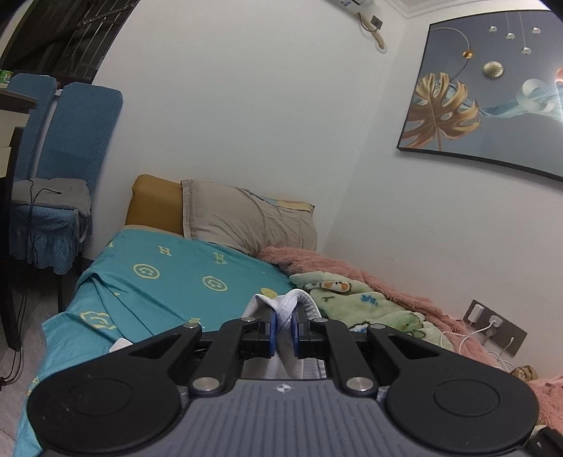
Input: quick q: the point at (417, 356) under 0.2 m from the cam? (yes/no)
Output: yes
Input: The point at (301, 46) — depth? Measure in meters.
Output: around 1.152 m
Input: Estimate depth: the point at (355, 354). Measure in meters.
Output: around 0.076 m
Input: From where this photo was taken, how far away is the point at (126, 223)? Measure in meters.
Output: around 1.003 m
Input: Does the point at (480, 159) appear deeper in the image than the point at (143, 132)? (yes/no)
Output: no
